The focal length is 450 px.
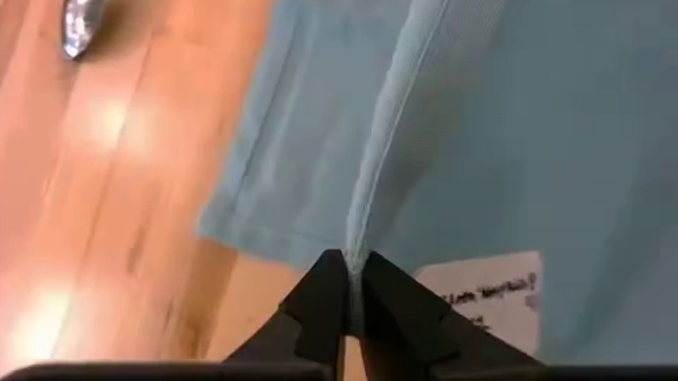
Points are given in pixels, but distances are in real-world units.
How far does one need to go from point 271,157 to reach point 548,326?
0.423 feet

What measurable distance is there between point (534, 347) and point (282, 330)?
121 millimetres

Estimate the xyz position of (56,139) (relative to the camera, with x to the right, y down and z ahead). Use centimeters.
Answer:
(-16.6, -3.0, 25.1)

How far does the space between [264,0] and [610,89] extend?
0.15m

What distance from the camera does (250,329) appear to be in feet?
0.66

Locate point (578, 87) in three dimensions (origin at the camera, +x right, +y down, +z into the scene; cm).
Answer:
(8.3, -3.6, 16.2)

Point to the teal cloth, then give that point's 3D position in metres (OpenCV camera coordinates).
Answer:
(513, 118), at (0.063, -0.026, 0.166)

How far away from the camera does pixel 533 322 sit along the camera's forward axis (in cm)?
15.8

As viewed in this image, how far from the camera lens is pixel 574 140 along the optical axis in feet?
0.53

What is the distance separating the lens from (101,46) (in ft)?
0.81

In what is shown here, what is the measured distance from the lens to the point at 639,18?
0.522ft

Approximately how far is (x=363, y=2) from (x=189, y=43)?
9.3 centimetres

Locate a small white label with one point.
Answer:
(488,294)

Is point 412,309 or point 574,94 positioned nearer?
point 412,309

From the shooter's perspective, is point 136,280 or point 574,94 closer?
point 574,94

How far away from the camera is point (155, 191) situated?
8.81 inches

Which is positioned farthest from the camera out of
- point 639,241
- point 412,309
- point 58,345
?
point 58,345

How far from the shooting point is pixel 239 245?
0.675 feet

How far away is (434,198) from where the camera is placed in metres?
0.17
